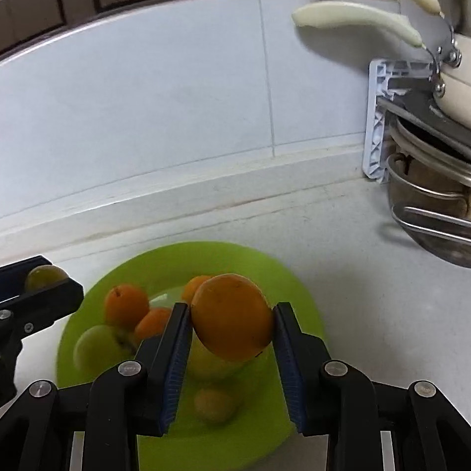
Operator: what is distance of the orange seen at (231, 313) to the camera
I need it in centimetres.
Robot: About 10.5 cm from the camera.
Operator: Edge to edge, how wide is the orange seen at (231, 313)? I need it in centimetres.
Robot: My estimate is 2.9 cm.
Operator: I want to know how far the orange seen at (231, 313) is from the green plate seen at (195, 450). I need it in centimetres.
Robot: Looks like 12.8 cm.
